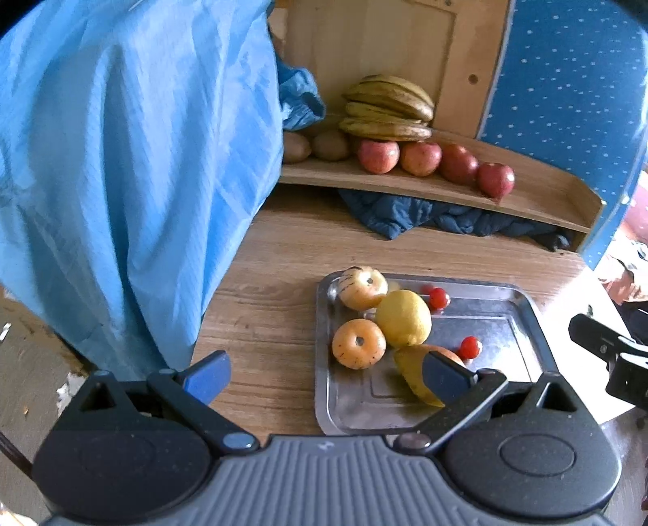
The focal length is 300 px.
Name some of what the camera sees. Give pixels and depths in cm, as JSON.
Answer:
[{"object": "metal tray", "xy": [523, 320], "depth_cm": 35.9}, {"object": "lemon", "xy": [404, 318], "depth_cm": 28.8}]

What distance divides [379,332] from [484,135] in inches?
16.92

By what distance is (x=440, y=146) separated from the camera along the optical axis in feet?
1.48

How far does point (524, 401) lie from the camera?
0.231 ft

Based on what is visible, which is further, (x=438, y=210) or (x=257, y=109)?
(x=438, y=210)

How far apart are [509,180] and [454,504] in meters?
0.51

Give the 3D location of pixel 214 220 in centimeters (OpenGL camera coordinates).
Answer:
(-12.9, 7.1, -32.2)

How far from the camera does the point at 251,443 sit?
0.06m

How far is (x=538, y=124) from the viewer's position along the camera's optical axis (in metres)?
0.41

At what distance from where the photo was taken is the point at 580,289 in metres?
0.42

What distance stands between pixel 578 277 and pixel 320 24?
64.2 centimetres

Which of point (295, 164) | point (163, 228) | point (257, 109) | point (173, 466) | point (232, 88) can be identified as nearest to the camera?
point (173, 466)

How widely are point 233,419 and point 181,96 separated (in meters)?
0.29

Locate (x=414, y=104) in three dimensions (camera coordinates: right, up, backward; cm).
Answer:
(12.6, 25.8, -36.7)

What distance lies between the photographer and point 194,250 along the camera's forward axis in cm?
25.6

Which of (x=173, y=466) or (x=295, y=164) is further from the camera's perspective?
(x=295, y=164)

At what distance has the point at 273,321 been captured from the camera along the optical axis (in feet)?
1.07

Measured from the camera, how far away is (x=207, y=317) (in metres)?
0.32
